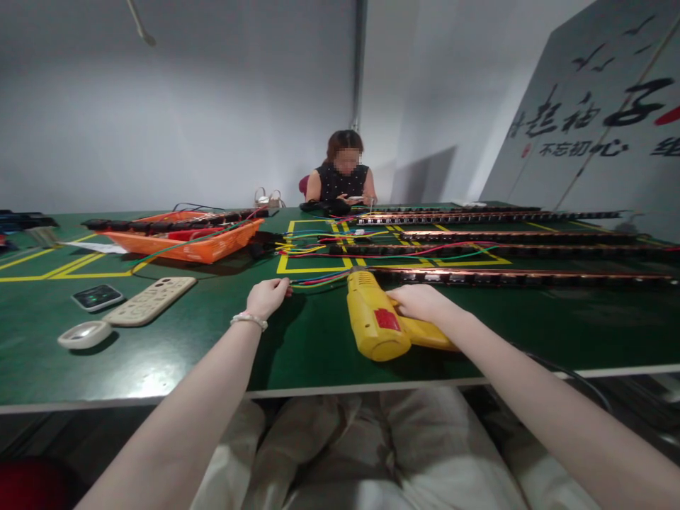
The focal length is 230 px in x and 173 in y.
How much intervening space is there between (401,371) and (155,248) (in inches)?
28.32

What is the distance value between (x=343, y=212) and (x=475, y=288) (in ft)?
2.394

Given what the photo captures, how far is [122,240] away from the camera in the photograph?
0.624 m

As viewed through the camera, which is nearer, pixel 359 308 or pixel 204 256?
pixel 359 308

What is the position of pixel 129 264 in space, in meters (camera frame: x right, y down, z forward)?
(-0.565, 0.035, 0.579)

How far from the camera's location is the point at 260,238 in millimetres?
702

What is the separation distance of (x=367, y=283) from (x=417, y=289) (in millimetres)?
86

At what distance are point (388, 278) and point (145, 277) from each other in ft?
1.888

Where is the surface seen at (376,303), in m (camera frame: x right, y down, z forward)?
(0.055, 0.098, 0.352)

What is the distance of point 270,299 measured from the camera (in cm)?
38.8

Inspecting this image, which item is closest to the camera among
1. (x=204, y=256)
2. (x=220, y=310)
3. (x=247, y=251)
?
(x=220, y=310)

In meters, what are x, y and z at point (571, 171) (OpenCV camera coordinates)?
(1.096, -0.528, 1.148)

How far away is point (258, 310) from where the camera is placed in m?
0.355

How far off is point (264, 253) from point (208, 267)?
14.9 centimetres

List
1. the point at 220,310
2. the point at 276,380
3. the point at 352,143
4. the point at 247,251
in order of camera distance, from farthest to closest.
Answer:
the point at 352,143 > the point at 247,251 > the point at 220,310 > the point at 276,380

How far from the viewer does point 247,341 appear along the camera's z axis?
0.987 ft

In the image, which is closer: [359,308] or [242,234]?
[359,308]

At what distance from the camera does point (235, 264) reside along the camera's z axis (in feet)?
1.972

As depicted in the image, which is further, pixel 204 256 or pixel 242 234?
pixel 242 234

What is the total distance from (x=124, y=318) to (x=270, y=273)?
285 millimetres

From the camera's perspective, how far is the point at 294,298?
456mm

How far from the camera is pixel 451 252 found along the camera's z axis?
66.0 centimetres

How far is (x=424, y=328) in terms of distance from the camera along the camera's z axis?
32.7cm
